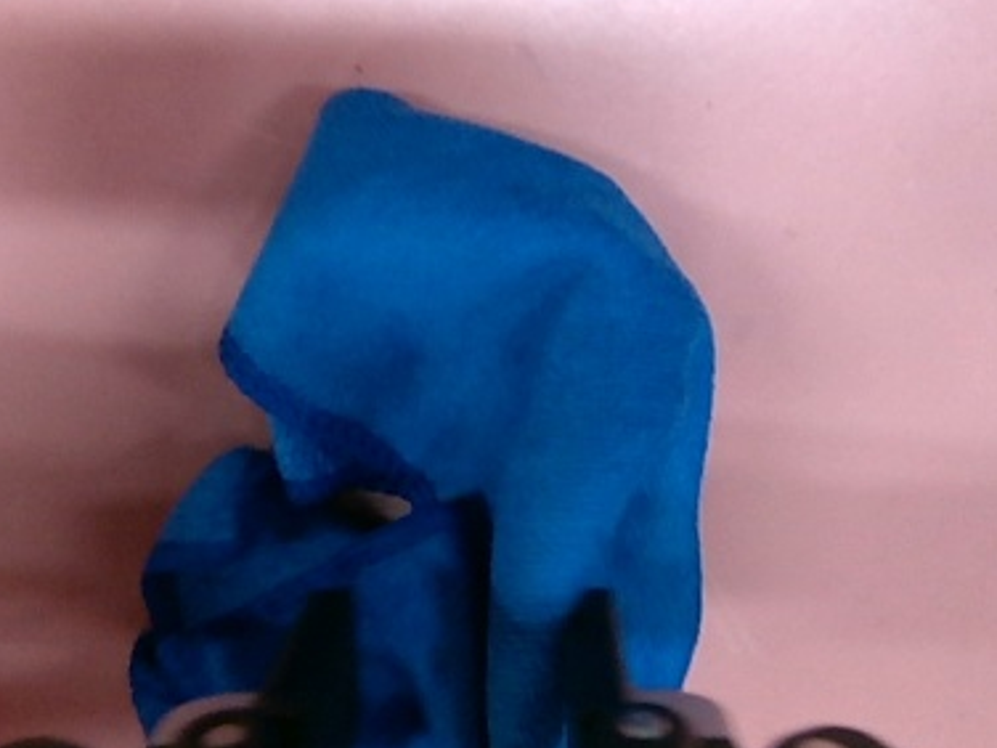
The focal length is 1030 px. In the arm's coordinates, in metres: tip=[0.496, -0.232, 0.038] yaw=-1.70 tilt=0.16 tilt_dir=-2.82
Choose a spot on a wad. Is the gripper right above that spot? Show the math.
Wad: at (468, 428)
Where the gripper would land: (458, 645)
Gap right in the picture: about 0.003 m
Gap up in the picture: about 0.033 m
Picture right, in the arm's axes = (cos(yaw), sin(yaw)) = (cos(-1.70), sin(-1.70)) = (-0.129, -0.992)
Picture up, in the arm's axes = (-sin(yaw), cos(yaw)) = (0.992, -0.129)
Move = gap right * picture right + gap up * picture up = 0.003 * (-0.129, -0.992) + 0.033 * (0.992, -0.129) = (0.032, -0.007) m
New position = tip + move = (0.496, -0.232) + (0.032, -0.007) = (0.528, -0.239) m
Distance to move = sqrt(0.032^2 + (-0.007)^2) = 0.033 m
Lined up (within 0.02 m)? 0.033 >= 0.02, so no
